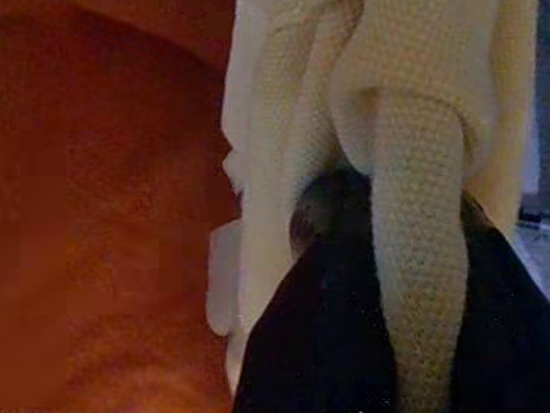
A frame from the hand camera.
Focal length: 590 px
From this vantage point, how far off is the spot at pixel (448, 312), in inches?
It's roughly 2.4 inches from the lens.
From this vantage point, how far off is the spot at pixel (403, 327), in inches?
It's roughly 2.4 inches from the lens.
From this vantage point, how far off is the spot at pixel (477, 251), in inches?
It's roughly 2.5 inches from the lens.
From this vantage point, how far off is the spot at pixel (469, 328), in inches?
It's roughly 2.4 inches from the lens.
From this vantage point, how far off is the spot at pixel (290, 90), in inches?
It's roughly 3.8 inches from the lens.
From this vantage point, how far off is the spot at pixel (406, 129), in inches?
It's roughly 2.5 inches from the lens.
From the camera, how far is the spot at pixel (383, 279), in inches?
Roughly 2.5 inches.
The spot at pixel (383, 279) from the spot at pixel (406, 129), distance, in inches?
Around 0.7 inches, point to point.
